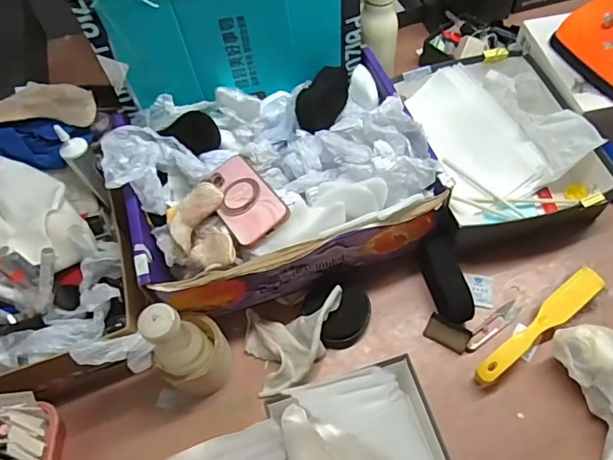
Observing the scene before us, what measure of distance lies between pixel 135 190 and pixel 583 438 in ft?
2.10

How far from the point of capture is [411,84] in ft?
2.77

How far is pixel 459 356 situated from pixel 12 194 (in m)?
0.66

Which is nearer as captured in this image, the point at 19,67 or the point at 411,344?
the point at 411,344

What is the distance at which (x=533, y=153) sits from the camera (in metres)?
0.75

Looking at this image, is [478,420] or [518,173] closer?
[478,420]

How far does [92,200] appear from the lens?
29.87 inches

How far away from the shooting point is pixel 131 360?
0.58 m

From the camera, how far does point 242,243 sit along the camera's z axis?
601 mm

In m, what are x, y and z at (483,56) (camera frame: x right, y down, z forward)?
(0.298, -0.292, 0.809)

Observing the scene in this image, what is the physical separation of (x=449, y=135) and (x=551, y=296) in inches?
12.77

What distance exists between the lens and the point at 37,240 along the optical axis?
2.168ft

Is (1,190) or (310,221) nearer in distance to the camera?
(310,221)

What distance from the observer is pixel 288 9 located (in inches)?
25.47

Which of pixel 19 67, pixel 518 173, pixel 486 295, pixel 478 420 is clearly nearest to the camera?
pixel 478 420

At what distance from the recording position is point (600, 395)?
0.57 m

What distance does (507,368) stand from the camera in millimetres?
620

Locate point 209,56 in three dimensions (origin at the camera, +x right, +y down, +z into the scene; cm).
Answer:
(-13.3, -23.9, 68.2)

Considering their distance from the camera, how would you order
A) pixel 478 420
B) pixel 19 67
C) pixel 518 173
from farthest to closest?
pixel 19 67 > pixel 518 173 > pixel 478 420

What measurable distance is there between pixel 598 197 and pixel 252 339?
0.51m

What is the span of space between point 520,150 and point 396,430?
493mm

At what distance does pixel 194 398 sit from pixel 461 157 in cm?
57.7

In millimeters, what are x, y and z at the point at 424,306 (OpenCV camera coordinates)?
(171, 110, 694)
